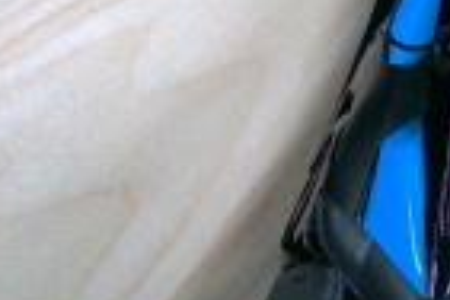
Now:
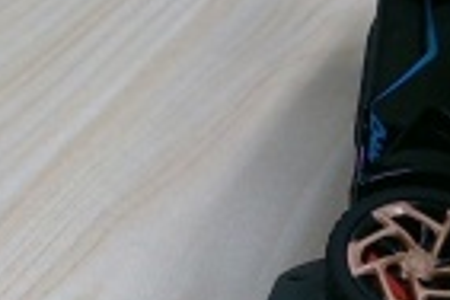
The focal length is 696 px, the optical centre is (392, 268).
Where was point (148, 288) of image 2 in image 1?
[201, 42]
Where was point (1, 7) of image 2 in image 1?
out of view
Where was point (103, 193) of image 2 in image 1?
out of view
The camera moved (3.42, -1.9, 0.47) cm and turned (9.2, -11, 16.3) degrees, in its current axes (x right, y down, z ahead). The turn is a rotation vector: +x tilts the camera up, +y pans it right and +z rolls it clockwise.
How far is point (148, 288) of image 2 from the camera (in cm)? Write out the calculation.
Match in image 1: (201, 42)
Lens distortion: small
Corrected for the turn = (201, 42) rotated by (-9.2, 11, -16.3) degrees = (305, 205)
Shift in x = 305 − 148 = 157 px
Pixels from centre = 305 − 392 = -87 px
Depth = (focal length × move right − pixels from centre × move ahead) / shift = (696 × 3.42 − (-87) × 0.47) / 157 = (2380.32 − (-40.89)) / 157 = 2421.21 / 157 = 15.4 cm
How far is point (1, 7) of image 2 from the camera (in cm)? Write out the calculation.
Match in image 1: out of view, so can't triangulate
Depth by eye ≈ 20.3 cm
